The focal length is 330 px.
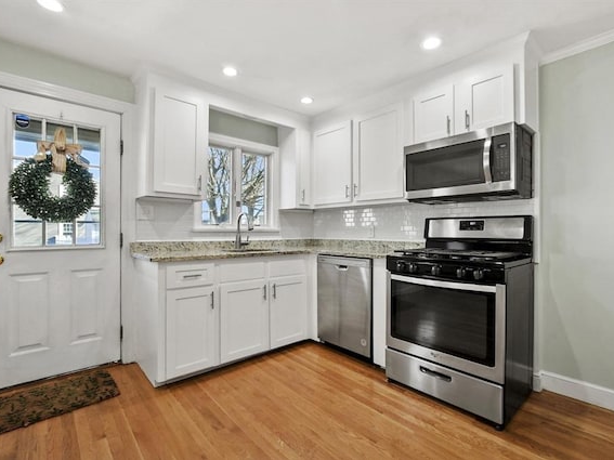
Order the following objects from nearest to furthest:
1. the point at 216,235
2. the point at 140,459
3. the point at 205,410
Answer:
the point at 140,459, the point at 205,410, the point at 216,235

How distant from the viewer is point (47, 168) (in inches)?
96.8

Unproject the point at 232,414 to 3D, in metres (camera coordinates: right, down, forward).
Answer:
(-0.46, 1.14, 2.06)

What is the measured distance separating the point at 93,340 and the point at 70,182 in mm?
1268

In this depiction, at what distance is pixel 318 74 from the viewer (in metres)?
2.79

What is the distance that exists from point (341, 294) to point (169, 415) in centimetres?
159

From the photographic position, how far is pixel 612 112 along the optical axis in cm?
212

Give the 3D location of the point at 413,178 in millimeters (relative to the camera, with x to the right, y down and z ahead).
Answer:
(858, -419, 2651)

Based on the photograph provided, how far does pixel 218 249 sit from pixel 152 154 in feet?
3.51

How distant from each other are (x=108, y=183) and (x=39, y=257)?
734 millimetres

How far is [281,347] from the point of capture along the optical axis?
10.4 ft

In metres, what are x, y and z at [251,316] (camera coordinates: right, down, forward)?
(-0.47, 0.75, 2.86)

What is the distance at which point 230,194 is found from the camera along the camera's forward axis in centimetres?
355

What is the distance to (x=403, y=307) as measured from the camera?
2.41 meters

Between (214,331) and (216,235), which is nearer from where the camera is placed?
(214,331)

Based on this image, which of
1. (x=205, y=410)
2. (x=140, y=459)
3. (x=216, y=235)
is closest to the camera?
(x=140, y=459)

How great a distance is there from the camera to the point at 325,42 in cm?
232

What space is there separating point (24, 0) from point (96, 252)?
5.59 feet

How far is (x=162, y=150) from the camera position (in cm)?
274

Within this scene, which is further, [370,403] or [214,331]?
[214,331]

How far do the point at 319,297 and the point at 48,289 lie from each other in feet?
7.22

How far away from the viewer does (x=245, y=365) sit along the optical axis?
110 inches

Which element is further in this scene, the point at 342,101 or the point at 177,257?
the point at 342,101
